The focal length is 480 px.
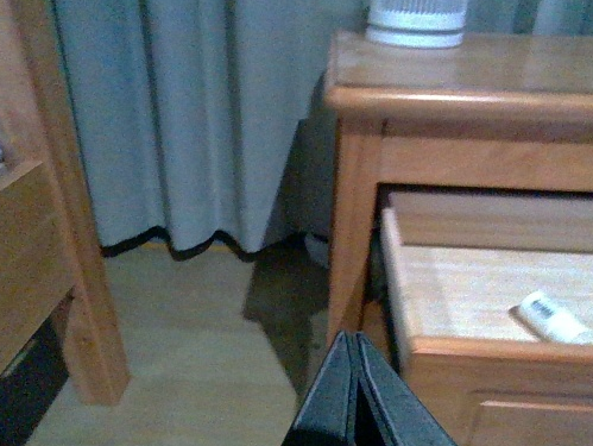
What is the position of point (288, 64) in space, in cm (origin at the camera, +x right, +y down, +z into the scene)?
(-1.5, -28.4, 87.2)

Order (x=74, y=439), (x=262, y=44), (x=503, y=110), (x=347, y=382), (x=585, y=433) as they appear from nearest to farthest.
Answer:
(x=347, y=382) < (x=585, y=433) < (x=503, y=110) < (x=74, y=439) < (x=262, y=44)

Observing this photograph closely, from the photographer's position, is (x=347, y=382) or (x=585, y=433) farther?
(x=585, y=433)

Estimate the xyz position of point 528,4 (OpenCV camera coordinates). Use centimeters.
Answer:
(36.7, -34.6, 76.0)

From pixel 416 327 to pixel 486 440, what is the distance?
0.09 meters

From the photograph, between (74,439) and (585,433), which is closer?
(585,433)

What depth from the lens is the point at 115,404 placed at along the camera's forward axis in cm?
70.7

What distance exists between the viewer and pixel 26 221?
1.638 feet

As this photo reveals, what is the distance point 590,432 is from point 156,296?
0.83 meters

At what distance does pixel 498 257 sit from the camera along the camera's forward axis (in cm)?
47.0

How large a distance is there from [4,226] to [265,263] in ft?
2.22

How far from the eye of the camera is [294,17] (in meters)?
0.84

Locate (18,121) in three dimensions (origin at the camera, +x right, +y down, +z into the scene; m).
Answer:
(-0.292, -0.106, 0.506)

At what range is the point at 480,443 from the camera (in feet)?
0.96

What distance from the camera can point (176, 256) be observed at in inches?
43.94

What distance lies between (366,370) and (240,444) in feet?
2.10

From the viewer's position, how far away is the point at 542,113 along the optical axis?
40.4 centimetres

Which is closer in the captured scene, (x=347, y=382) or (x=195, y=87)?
(x=347, y=382)

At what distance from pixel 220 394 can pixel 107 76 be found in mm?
582

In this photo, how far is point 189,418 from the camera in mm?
689

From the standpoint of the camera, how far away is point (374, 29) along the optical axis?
683mm

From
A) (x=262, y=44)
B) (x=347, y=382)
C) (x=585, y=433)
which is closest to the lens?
(x=347, y=382)

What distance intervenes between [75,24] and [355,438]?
0.88 meters
